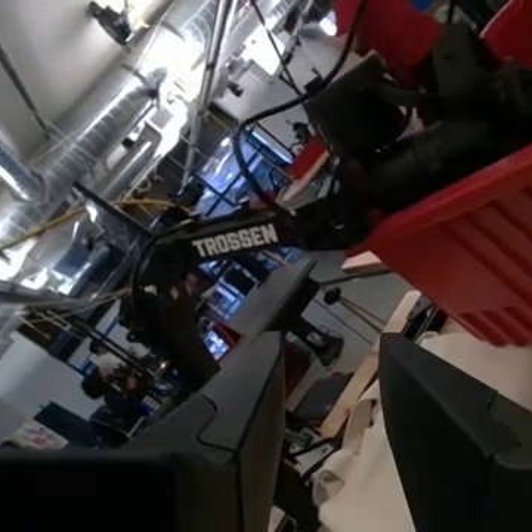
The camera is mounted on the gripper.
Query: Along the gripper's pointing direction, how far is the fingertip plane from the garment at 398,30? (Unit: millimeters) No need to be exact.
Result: Depth-wise, along the approach, the garment at 398,30 lies in front of the fingers by 331 mm.
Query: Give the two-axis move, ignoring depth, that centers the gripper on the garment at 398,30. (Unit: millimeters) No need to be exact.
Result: Along its own axes, the gripper should go toward the garment at 398,30 by 75 mm to the right and 99 mm up.
